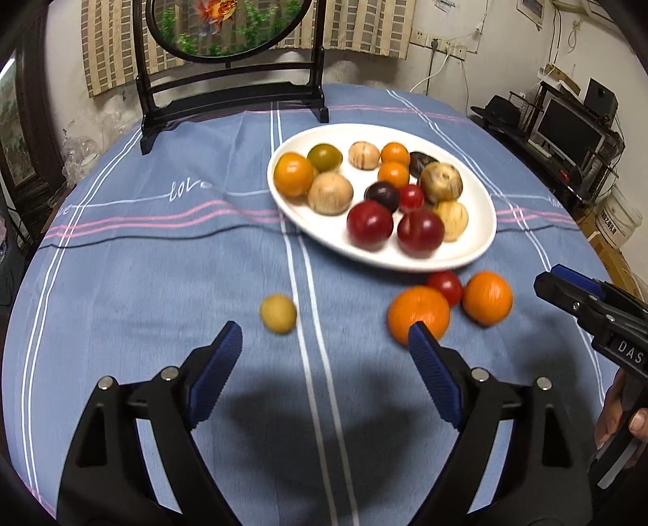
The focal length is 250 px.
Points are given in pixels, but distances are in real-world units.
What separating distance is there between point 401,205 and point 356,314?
12.2cm

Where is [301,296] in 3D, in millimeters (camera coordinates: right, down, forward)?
(-17, 30, 186)

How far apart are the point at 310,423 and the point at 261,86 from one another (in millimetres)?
516

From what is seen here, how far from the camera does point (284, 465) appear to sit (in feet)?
0.36

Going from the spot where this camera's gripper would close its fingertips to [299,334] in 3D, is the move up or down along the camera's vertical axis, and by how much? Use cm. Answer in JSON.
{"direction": "down", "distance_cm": 2.0}

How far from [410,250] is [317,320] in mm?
95

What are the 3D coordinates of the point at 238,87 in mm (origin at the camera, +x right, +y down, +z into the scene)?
(-164, -324, 377)

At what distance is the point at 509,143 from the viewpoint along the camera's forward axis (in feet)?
2.87

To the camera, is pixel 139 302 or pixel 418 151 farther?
pixel 418 151

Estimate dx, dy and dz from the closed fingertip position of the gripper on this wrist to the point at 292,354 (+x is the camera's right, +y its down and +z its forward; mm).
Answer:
(-21, 31, 29)

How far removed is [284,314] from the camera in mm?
160

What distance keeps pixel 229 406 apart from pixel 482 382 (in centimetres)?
14.4

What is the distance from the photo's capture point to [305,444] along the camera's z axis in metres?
0.12

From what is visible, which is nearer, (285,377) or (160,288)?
(285,377)

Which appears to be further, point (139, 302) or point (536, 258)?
point (536, 258)

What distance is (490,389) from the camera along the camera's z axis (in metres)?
0.06

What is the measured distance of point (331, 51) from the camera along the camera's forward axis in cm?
80.2

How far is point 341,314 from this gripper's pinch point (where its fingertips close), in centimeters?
5.2

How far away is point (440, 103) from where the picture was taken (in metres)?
0.54

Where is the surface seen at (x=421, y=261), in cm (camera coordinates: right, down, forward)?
(8.7, 0.4, 20.9)

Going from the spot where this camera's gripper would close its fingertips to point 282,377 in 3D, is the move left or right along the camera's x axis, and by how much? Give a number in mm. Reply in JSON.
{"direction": "left", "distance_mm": 27}

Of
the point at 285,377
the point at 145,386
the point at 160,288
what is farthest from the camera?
the point at 160,288

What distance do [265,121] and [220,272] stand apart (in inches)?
12.89

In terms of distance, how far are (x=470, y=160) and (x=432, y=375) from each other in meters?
0.39

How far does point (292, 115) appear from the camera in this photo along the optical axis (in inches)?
16.81

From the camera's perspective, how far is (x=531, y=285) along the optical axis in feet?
0.68

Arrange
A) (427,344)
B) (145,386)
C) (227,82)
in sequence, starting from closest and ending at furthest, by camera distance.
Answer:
(145,386) < (427,344) < (227,82)
